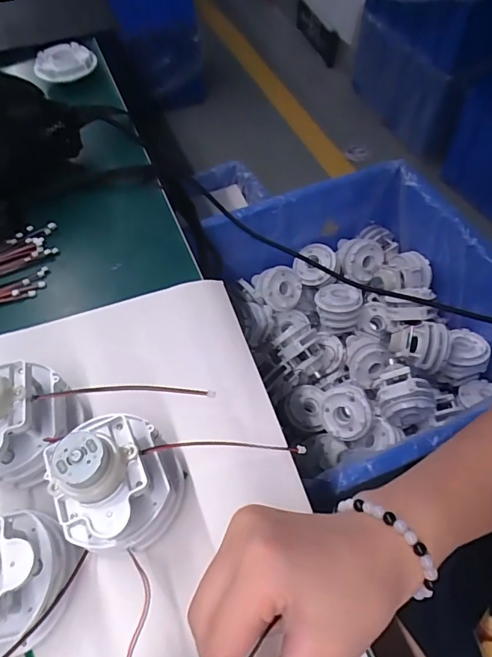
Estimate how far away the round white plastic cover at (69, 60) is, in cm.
51.5
